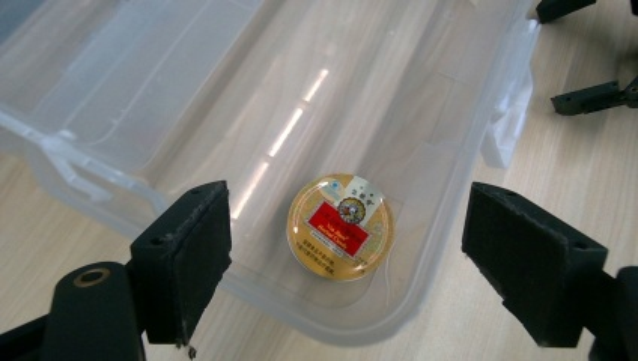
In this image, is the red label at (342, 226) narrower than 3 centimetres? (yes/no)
yes
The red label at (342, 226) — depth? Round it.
21 centimetres
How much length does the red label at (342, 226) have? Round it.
4 centimetres
